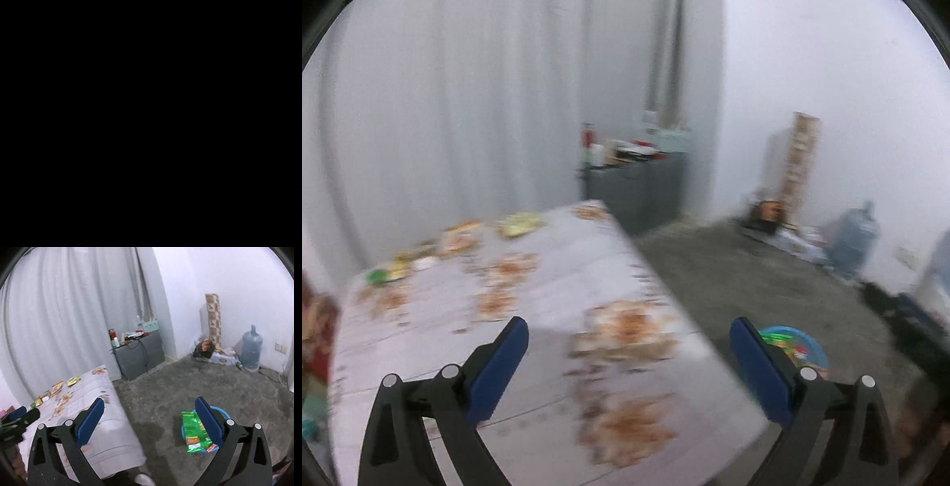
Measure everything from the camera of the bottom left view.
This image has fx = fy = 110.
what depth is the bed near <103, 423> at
It's about 27 cm away.
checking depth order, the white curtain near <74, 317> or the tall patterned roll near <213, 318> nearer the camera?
It looks like the white curtain is nearer.
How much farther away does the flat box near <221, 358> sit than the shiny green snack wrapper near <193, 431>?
Approximately 66 cm.
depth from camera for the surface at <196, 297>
Roughly 123 cm from the viewpoint.
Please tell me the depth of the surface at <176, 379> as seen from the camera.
Approximately 111 cm.
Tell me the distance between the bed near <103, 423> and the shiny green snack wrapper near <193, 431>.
roughly 38 cm
